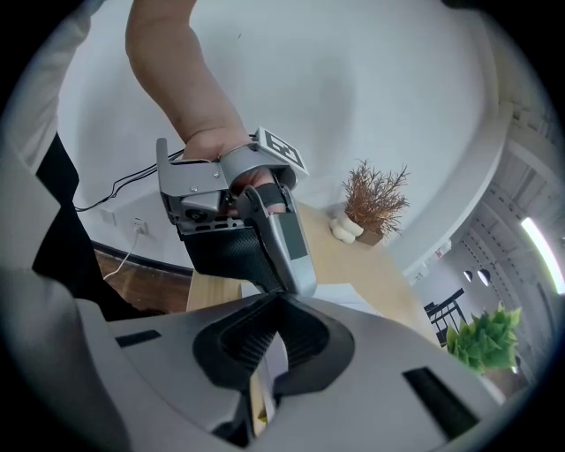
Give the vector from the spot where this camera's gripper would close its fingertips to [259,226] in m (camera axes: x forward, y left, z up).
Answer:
(0.017, 0.012, 0.055)

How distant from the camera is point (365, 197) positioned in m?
0.352

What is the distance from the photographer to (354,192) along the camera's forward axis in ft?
1.222

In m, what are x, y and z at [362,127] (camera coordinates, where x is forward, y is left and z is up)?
(0.367, -0.294, 0.360)

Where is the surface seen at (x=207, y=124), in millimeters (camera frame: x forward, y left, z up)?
(114, 80, 113)

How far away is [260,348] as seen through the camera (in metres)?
0.065

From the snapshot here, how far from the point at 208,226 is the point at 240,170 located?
6.9 centimetres

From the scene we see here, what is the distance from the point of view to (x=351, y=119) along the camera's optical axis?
34.6 cm

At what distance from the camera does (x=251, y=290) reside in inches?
6.63

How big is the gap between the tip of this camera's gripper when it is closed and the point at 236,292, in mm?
80

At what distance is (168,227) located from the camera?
1.595 feet

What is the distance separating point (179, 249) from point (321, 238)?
669 millimetres

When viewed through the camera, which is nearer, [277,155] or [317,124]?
[277,155]

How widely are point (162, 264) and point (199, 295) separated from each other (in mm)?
785

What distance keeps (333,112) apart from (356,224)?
0.370 metres

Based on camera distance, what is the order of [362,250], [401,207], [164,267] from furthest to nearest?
1. [164,267]
2. [362,250]
3. [401,207]

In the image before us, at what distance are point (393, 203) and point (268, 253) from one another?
40.9 centimetres

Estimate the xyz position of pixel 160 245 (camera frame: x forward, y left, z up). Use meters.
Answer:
(0.542, 0.609, -0.090)

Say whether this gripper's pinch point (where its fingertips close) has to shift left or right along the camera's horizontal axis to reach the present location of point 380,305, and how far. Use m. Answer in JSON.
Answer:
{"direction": "right", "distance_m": 0.279}

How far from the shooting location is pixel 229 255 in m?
0.133

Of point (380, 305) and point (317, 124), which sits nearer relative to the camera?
point (380, 305)

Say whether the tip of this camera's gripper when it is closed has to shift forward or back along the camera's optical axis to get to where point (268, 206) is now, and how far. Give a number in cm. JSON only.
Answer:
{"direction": "forward", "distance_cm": 2.0}

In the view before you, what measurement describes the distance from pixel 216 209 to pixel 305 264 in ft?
0.315

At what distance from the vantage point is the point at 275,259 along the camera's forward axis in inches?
4.67

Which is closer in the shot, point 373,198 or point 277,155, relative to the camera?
point 277,155

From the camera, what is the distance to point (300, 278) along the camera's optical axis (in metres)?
0.120

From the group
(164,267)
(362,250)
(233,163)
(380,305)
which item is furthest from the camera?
(164,267)
